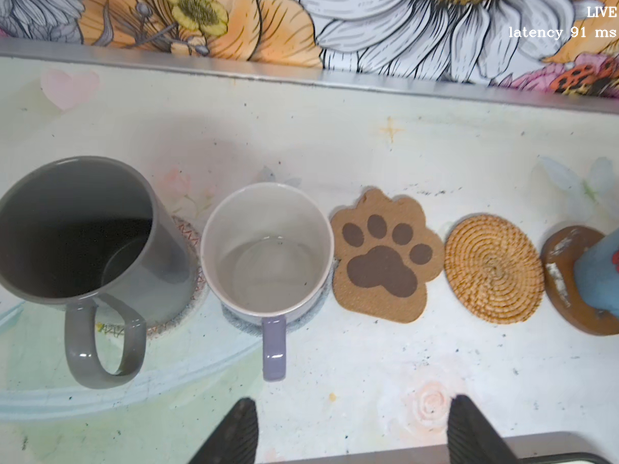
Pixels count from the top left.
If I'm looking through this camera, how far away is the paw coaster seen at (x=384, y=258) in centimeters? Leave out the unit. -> 33
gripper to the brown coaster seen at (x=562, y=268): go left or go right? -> right
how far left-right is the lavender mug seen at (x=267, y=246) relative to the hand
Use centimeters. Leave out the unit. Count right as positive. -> -8
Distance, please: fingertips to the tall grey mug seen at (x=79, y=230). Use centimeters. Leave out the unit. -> 24
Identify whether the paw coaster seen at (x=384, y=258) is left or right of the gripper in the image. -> right
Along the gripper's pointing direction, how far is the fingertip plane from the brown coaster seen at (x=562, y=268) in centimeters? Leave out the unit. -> 24
